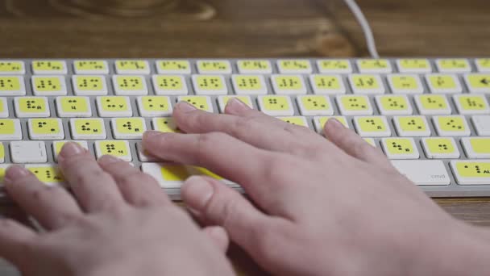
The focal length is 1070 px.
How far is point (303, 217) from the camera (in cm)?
43.3
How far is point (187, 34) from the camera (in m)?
0.577
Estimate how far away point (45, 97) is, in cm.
48.8
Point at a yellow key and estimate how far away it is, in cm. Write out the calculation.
Location: (412, 126)
Endpoints: (395, 123), (429, 129)
Size in pixels = √((429 − 395)² + (129 − 123)²) = 35 px
Real size ≈ 1.7 cm
Depth = focal length × real size / size in pixels = 1070 × 1.7 / 35 = 52.0 cm
